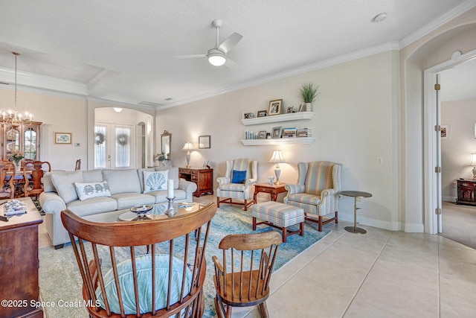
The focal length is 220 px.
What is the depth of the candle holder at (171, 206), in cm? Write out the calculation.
Opposite edges: (168, 197), (171, 216)
Real span ≈ 22.2 cm
Apparent span = sqrt((171 - 168)^2 + (216 - 197)^2) = 19 px
Depth = focal length * real span / apparent span = 220 * 22.2 / 19 = 257.1 cm
